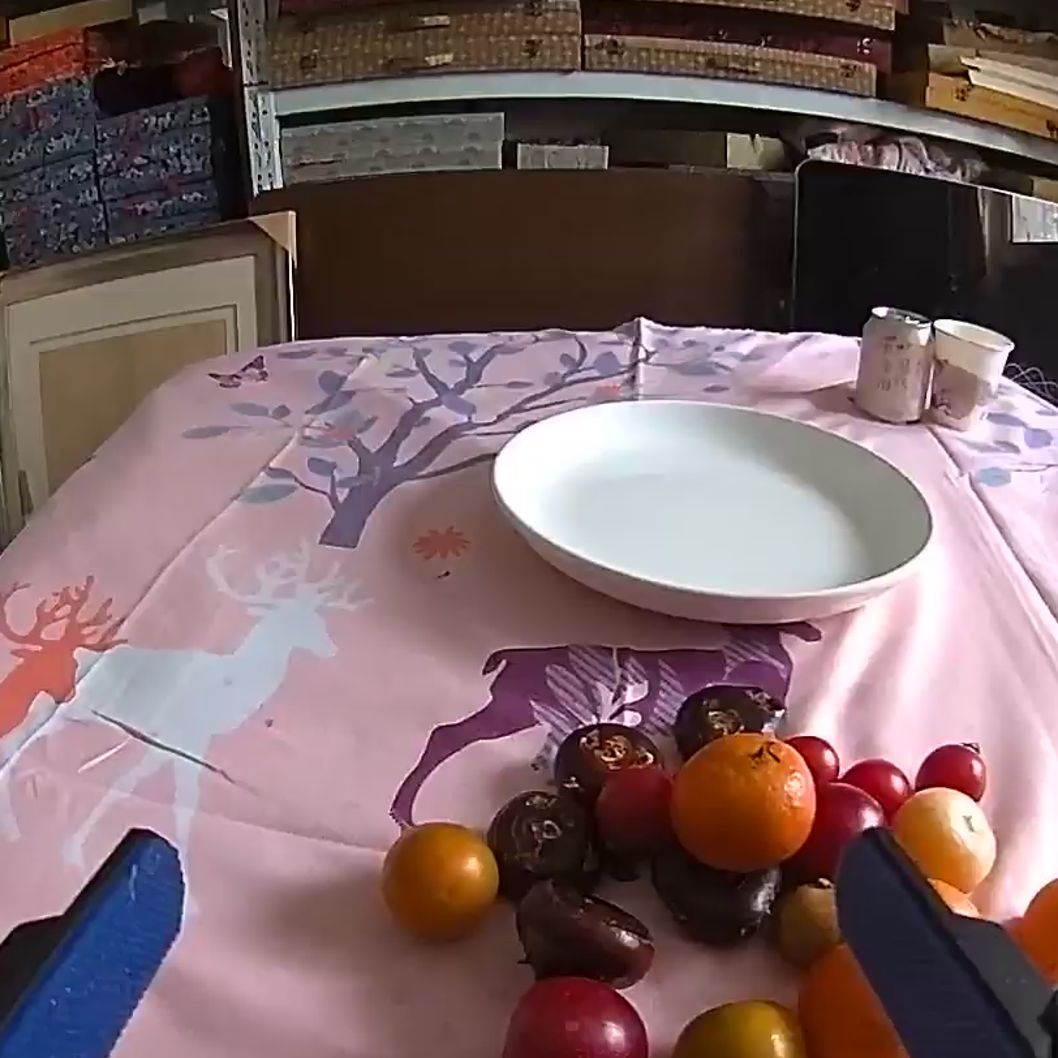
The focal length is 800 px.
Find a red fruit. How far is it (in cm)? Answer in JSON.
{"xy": [572, 1043], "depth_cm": 18.3}
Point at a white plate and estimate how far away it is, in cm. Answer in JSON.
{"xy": [717, 514], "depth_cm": 47.6}
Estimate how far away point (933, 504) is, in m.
0.497
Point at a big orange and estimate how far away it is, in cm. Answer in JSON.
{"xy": [747, 790], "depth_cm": 22.7}
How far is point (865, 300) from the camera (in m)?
1.215
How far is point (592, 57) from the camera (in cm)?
111.1
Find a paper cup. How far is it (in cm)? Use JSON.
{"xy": [971, 355], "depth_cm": 56.9}
